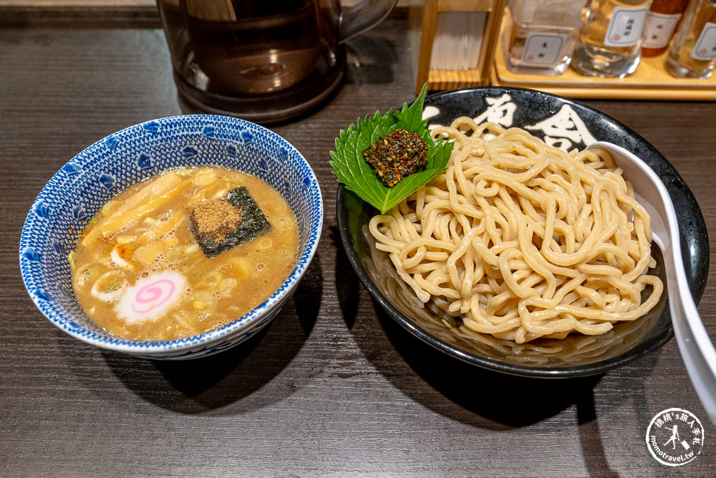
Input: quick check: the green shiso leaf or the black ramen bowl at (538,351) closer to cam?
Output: The black ramen bowl
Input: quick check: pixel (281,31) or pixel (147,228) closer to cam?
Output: Pixel (147,228)
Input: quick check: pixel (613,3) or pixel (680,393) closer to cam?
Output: Pixel (680,393)
